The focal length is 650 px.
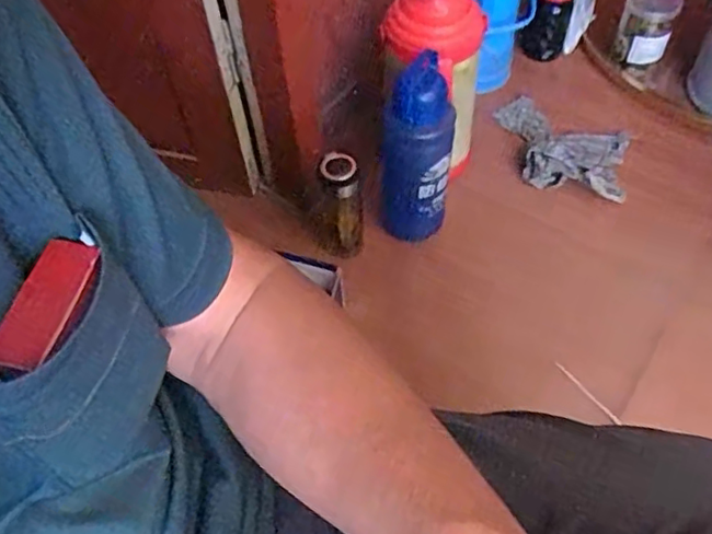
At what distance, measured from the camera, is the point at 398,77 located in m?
0.877

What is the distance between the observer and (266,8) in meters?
0.845

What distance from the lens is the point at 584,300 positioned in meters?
1.011

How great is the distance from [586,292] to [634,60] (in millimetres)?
526

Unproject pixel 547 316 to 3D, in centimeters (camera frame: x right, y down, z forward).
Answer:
(29.7, 7.7, 100.5)

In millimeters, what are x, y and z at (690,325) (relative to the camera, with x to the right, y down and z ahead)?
(492, 86, 952)

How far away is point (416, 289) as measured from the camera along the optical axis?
3.417 feet

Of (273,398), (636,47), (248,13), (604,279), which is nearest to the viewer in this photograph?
(273,398)

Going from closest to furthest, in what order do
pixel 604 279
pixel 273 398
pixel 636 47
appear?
pixel 273 398 → pixel 604 279 → pixel 636 47

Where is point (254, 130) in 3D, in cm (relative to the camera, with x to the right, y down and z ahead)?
(-15.6, -21.1, 99.9)

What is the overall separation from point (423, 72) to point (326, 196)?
25.6 cm

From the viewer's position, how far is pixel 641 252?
1.066 meters

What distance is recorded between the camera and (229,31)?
88.4 centimetres

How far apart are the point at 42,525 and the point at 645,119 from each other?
3.963 feet

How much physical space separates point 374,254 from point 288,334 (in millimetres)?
724

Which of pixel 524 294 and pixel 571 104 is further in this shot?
pixel 571 104

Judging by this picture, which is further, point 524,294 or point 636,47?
point 636,47

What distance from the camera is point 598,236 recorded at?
1.082 meters

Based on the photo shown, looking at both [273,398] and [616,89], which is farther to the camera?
[616,89]

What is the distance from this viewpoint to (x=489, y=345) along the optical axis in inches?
39.67

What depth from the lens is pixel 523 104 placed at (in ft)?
3.960

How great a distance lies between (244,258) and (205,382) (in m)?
0.072

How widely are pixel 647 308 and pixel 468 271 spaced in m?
0.275
